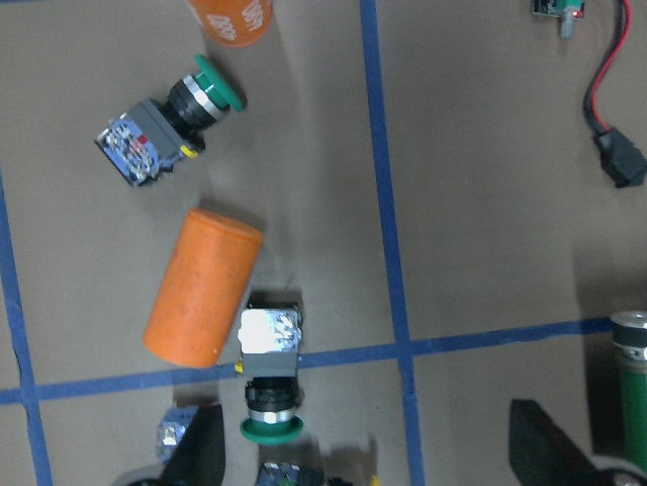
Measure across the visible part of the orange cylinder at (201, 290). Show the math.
Physical size ≈ 4.5 cm
Endpoints: (164, 277), (239, 305)
Size in the image = sqrt((239 - 164)^2 + (305 - 277)^2) = 80 px
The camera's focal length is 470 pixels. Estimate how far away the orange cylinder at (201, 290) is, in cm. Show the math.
Depth = focal length * physical size / size in the image = 470 * 4.5 / 80 = 26.4 cm
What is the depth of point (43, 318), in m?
0.293
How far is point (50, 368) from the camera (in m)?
0.296
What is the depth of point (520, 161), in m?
0.302
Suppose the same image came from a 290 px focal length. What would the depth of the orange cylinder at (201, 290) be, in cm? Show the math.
Depth = focal length * physical size / size in the image = 290 * 4.5 / 80 = 16.3 cm
